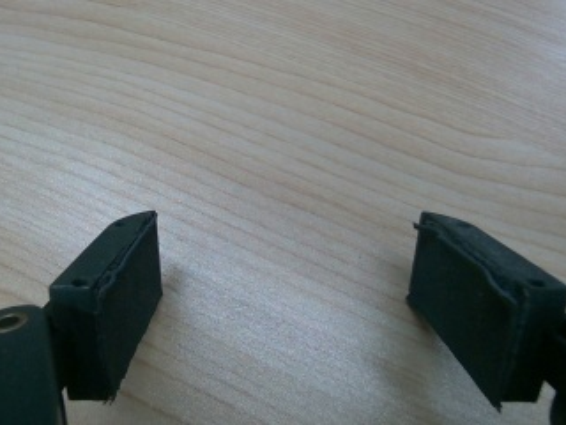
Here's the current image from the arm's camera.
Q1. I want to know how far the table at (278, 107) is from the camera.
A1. ~13.7 centimetres

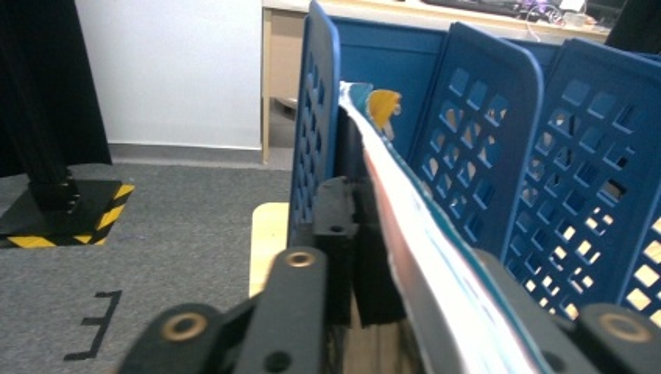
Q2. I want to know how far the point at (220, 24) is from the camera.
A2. ~127.3 centimetres

